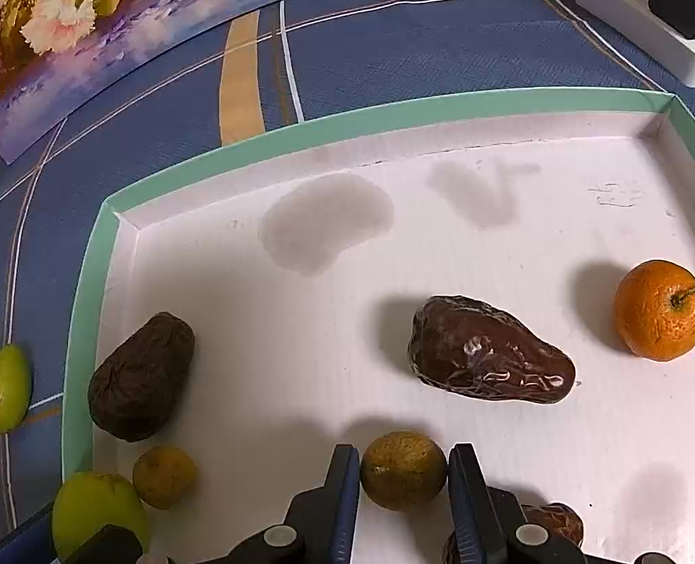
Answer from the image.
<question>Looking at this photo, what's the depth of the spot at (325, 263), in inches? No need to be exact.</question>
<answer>7 inches</answer>
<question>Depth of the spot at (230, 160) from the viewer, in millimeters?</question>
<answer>187 millimeters</answer>
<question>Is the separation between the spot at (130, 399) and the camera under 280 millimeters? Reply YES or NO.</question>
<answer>YES</answer>
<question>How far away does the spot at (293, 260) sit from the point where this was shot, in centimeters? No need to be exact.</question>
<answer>18 centimeters</answer>
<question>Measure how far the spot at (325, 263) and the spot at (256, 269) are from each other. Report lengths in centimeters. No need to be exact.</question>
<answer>3 centimeters</answer>
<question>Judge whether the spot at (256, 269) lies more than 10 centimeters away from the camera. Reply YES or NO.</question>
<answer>YES</answer>
